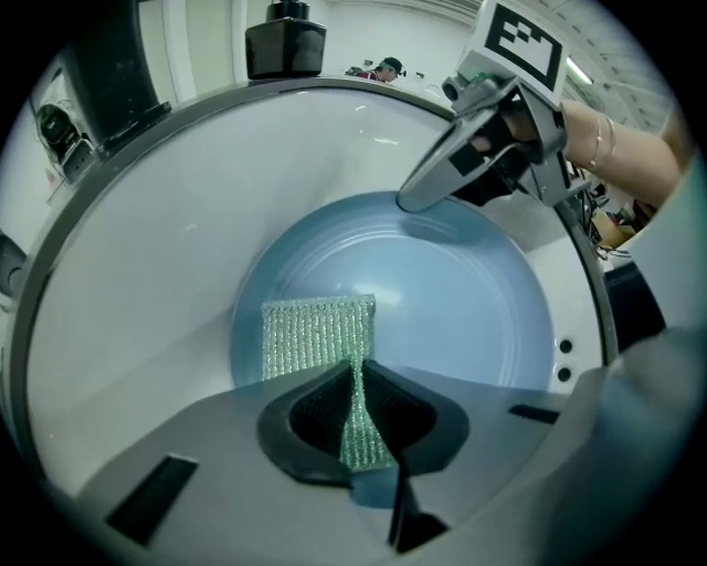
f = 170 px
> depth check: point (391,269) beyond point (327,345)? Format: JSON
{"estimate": true}
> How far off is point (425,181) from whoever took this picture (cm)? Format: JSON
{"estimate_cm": 11.7}
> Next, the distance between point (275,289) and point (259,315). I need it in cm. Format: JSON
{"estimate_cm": 2.6}
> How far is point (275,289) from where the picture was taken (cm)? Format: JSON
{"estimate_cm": 13.0}
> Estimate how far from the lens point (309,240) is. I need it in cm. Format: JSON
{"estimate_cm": 13.7}
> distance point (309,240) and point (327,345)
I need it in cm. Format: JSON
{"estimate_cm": 8.6}
